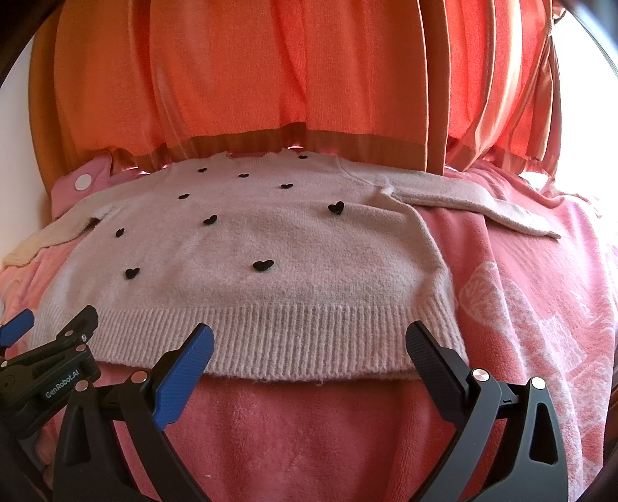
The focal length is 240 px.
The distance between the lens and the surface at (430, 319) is 160 millimeters.
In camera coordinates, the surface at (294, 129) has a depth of 478 millimeters.
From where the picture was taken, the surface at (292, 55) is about 348 millimeters away.
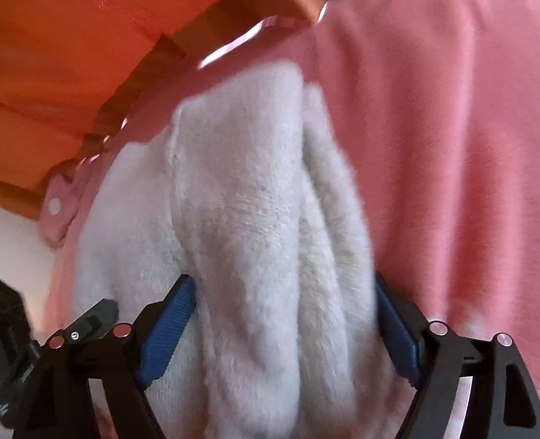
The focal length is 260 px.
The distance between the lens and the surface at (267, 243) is 93 millimeters.
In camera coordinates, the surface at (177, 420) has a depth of 93 millimeters.
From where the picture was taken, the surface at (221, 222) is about 104 millimeters away.
